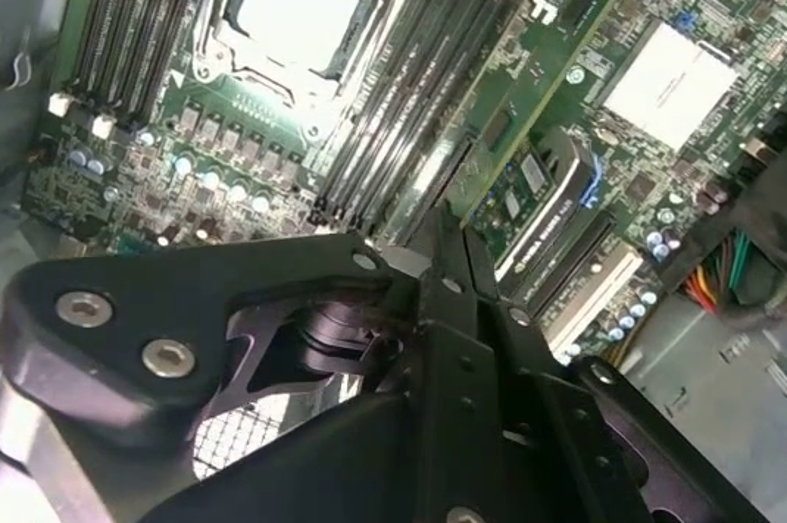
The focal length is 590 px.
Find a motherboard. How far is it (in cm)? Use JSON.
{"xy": [194, 103], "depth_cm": 27.4}
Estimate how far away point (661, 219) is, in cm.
29.7
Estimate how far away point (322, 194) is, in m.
0.29
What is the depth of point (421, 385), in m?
0.09
